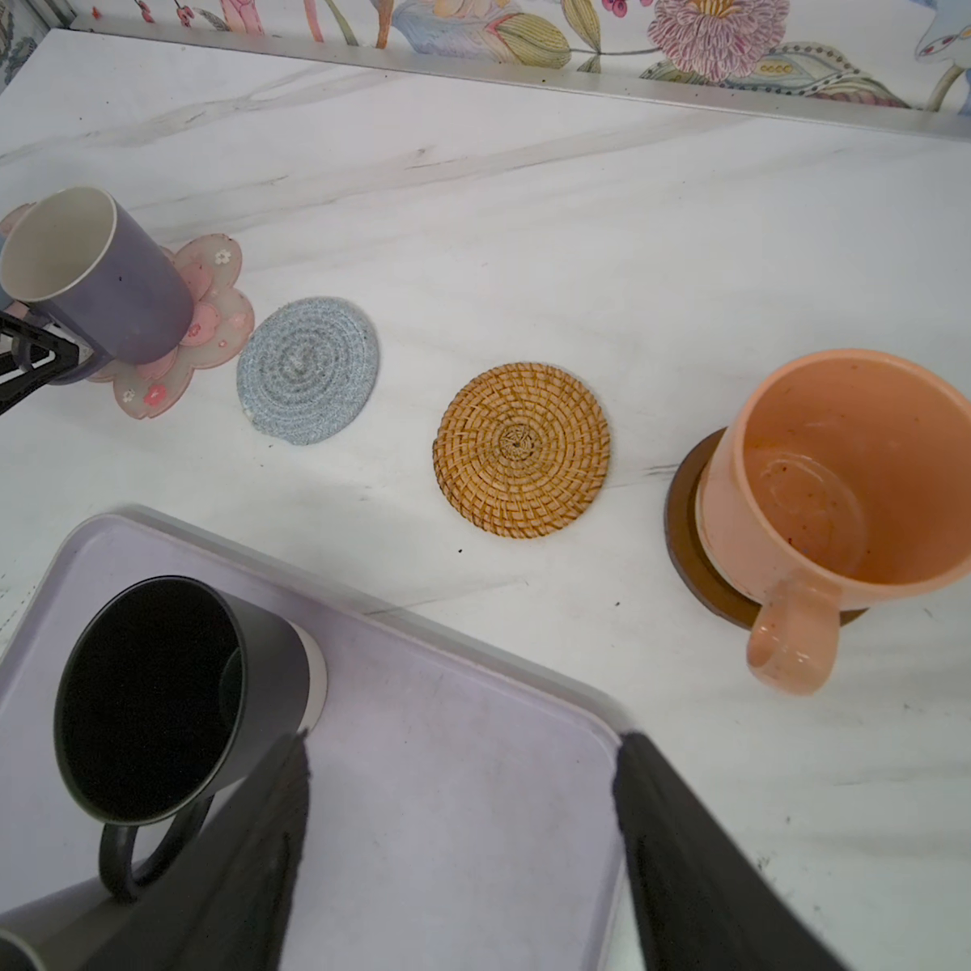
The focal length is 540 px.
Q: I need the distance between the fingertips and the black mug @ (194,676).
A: roughly 250 millimeters
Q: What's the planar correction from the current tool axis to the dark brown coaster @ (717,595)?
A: 132 millimeters right, then 94 millimeters down
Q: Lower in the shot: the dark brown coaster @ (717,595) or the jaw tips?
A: the jaw tips
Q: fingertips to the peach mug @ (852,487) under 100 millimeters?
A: nope
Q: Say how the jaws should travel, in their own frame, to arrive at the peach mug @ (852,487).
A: 195 millimeters right, then 43 millimeters down, then 178 millimeters forward
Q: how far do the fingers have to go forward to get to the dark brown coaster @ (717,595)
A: roughly 162 millimeters
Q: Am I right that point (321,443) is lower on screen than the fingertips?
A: nope
